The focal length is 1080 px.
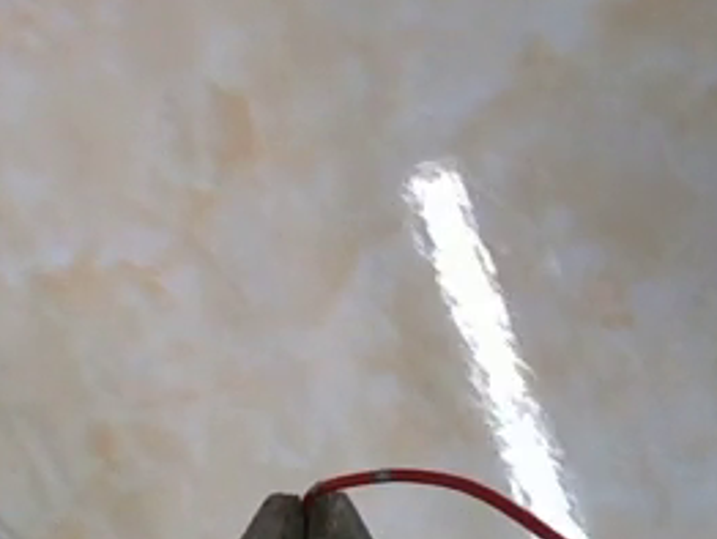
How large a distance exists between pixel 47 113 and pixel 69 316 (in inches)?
2.26

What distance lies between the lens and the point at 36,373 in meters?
0.321

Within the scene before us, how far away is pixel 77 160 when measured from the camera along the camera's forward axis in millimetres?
286

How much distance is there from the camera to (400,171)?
0.760ft

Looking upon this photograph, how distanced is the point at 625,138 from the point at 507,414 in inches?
2.57

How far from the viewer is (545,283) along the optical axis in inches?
8.65

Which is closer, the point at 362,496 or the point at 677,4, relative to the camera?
the point at 677,4

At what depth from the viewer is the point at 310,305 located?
0.838ft

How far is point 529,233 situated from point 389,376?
5.1 centimetres

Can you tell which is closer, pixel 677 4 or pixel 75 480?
pixel 677 4

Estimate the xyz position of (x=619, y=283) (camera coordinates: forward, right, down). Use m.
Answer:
(0.211, 0.051, 0.003)

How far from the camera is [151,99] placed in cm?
26.6

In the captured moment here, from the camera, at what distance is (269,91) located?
9.67 inches

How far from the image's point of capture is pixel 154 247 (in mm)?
279

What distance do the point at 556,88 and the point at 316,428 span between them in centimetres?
10.5

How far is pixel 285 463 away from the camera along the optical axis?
273mm

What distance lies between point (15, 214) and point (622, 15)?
0.603 ft

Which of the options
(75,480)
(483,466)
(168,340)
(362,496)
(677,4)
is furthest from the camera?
(75,480)

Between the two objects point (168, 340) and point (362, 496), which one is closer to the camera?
point (362, 496)

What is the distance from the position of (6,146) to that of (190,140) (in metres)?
0.068

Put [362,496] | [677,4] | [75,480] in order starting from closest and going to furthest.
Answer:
[677,4], [362,496], [75,480]

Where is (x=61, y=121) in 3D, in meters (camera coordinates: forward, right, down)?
(0.285, -0.078, -0.038)

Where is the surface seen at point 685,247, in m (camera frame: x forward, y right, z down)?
(0.202, 0.061, -0.004)
